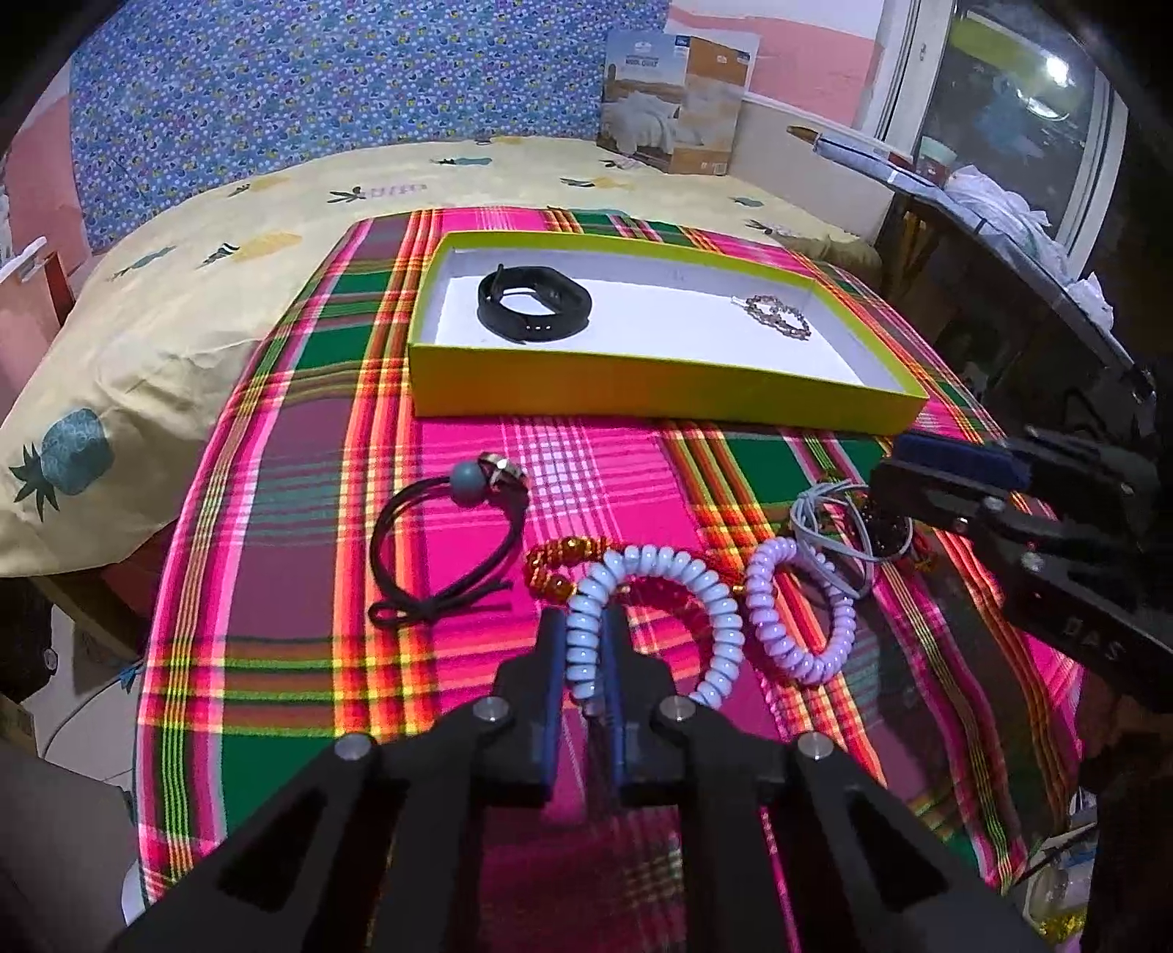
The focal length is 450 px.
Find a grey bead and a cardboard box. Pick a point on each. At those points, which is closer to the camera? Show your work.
Grey bead: at (466, 481), depth ~ 14.7 cm
Cardboard box: at (690, 130), depth ~ 103.3 cm
Comparison: 14.7 < 103.3
Closer: grey bead
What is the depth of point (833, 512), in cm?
17.9
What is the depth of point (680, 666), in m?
0.13
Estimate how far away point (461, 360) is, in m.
0.16
